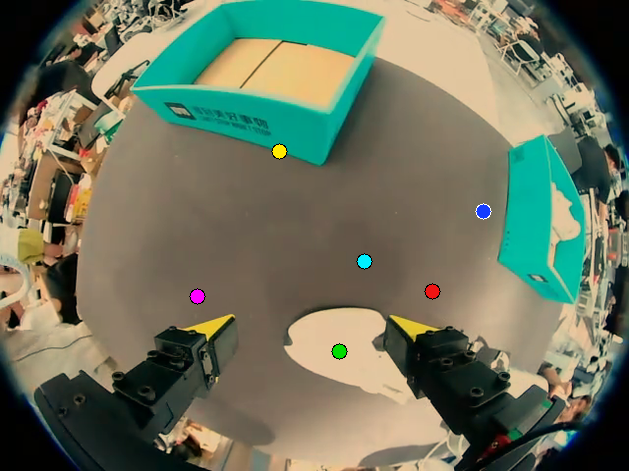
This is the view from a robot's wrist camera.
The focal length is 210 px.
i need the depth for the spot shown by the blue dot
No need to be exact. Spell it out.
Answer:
Thirty-one centimetres.
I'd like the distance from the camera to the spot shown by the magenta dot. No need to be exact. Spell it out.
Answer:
Thirty-one centimetres.
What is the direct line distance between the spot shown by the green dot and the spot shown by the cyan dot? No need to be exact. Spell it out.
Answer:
Fourteen centimetres.
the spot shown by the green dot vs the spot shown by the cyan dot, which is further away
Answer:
The spot shown by the cyan dot.
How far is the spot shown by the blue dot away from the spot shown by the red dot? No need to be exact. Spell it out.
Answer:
Twenty centimetres.
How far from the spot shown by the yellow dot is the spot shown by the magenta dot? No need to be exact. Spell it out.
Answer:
Twenty-eight centimetres.
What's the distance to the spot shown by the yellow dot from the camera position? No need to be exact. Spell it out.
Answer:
Thirty-one centimetres.
